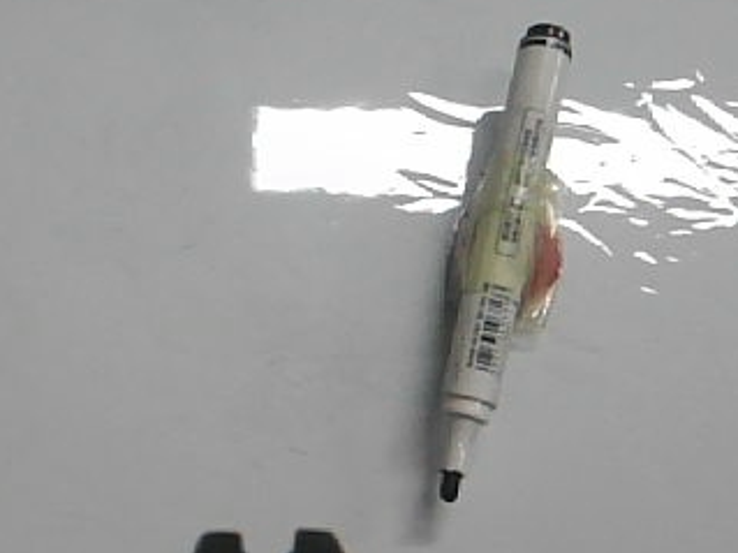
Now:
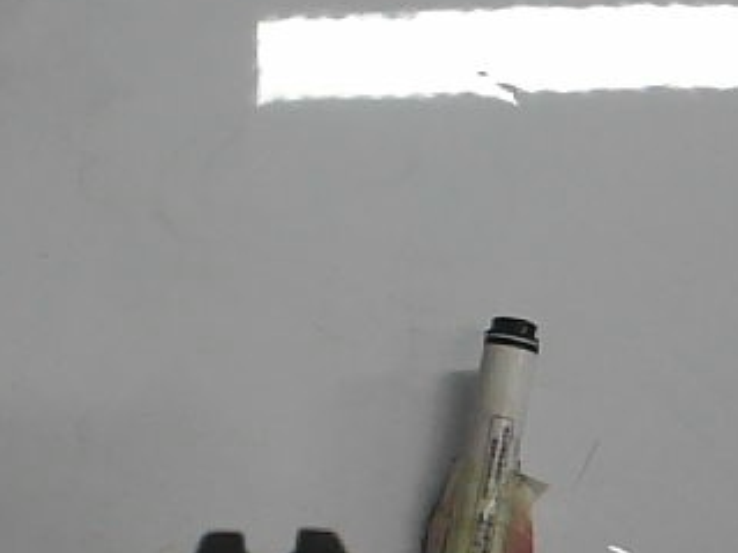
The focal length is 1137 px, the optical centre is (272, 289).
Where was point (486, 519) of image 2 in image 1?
[518, 203]
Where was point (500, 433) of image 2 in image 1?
[533, 125]
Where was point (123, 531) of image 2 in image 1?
[142, 224]
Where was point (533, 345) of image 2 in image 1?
[567, 48]
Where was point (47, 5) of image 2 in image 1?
out of view
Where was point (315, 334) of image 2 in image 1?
[344, 59]
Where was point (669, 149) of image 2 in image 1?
out of view
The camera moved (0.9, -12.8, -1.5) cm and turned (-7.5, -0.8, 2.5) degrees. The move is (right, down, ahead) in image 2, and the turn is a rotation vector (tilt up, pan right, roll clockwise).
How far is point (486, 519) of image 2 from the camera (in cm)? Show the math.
Same point in image 1: (518, 203)
Lens distortion: small
With the camera's turn undone = (518, 203) rotated by (7.5, 0.8, -2.5) degrees = (532, 39)
Parallax in y = 39 − 519 = -480 px
Pixels from centre = 39 − 289 = -250 px
Depth = (focal length × move down − pixels from centre × move ahead) / parallax = (1137 × (-12.8) − (-250) × (-1.5)) / (-480) = (-14553.6 − 375) / (-480) = -14928.6 / (-480) = 31.1 cm
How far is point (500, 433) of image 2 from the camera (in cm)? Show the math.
Same point in image 1: (533, 125)
Lens distortion: small
With the camera's turn undone = (533, 125) rotated by (7.5, 0.8, -2.5) degrees = (547, -44)
Parallax in y = -44 − 433 = -477 px
Pixels from centre = -44 − 289 = -333 px
Depth = (focal length × move down − pixels from centre × move ahead) / parallax = (1137 × (-12.8) − (-333) × (-1.5)) / (-477) = (-14553.6 − 499.5) / (-477) = -15053.1 / (-477) = 31.6 cm
